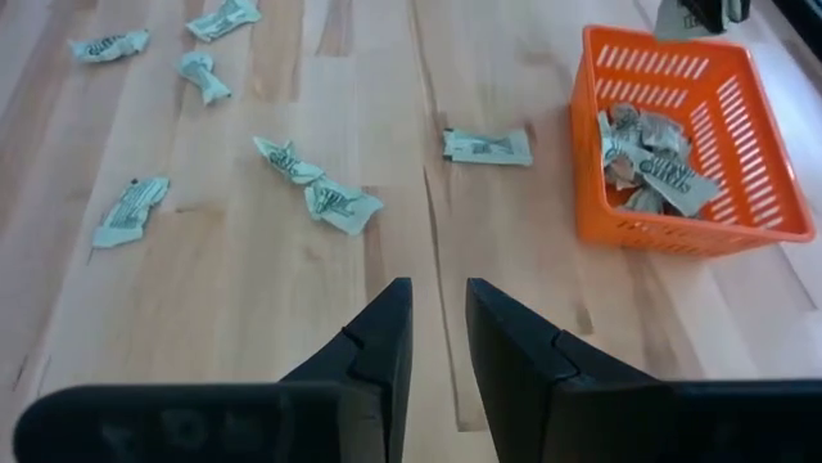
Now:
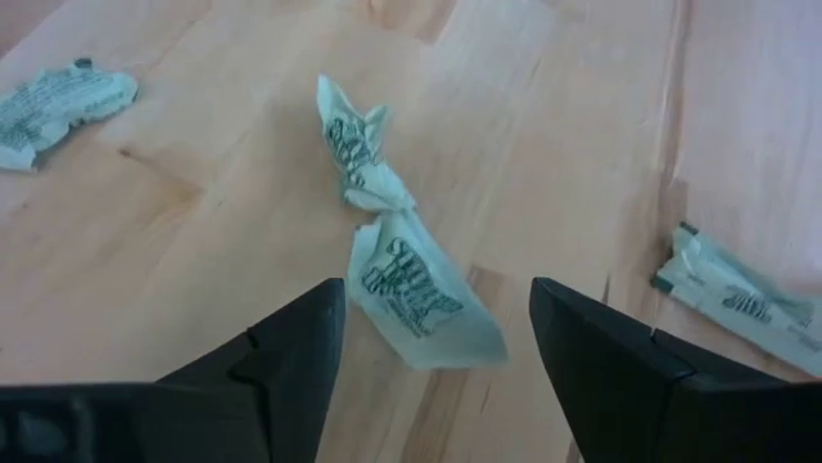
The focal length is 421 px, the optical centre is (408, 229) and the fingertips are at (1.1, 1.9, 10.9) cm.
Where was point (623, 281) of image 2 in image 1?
[430, 164]
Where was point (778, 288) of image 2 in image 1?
[493, 137]
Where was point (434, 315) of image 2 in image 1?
[350, 204]
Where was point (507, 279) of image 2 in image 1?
[380, 187]
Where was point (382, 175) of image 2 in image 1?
[304, 166]
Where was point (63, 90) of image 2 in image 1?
[139, 193]
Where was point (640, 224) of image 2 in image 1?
[429, 138]
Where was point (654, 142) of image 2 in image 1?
[422, 95]
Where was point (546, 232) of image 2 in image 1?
[389, 160]
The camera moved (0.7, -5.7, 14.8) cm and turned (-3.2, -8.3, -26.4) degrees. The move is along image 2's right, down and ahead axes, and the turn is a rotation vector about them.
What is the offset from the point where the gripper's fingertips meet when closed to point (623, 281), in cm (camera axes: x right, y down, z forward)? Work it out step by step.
In image 1: (430, 164)
Lens distortion: small
Corrected for the turn = (430, 164) rotated by (3.2, 8.3, 26.4) degrees = (524, 170)
Parallax in y = 170 - 281 = -111 px
Pixels from centre = 170 - 229 = -59 px
Depth = (focal length · move down - pixels from centre · move ahead) / parallax = (421 · (-5.7) - (-59) · 14.8) / (-111) = (-2399.7 - (-873.2)) / (-111) = -1526.5 / (-111) = 13.8 cm
Right of the camera = (x - centre x) · depth / focal length = (623 - 408) · 13.8 / 421 = 7.0 cm
Down from the camera = (y - centre y) · depth / focal length = (281 - 229) · 13.8 / 421 = 1.7 cm
From the fingertips = (right, down, depth) - fingertips = (7.0, 1.7, 13.8) - (1.1, 1.9, 10.9) = (5.9, -0.2, 2.9) cm
Between the fingers? no
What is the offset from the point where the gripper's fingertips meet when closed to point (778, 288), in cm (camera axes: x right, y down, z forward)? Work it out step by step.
In image 1: (493, 137)
Lens distortion: small
Corrected for the turn = (493, 137) rotated by (3.2, 8.3, 26.4) degrees = (598, 173)
Parallax in x = 598 - 778 = -180 px
Pixels from centre = 598 - 408 = 190 px
Depth = (focal length · move right - pixels from centre · move ahead) / parallax = (421 · 0.7 - 190 · 14.8) / (-180) = (294.7 - 2812) / (-180) = -2517.3 / (-180) = 14.0 cm
Right of the camera ≈ 12.5 cm
Down from the camera ≈ 2.0 cm
From the fingertips = (right, down, depth) - fingertips = (12.5, 2.0, 14.0) - (1.1, 1.9, 10.9) = (11.4, 0.1, 3.1) cm
Between the fingers? no
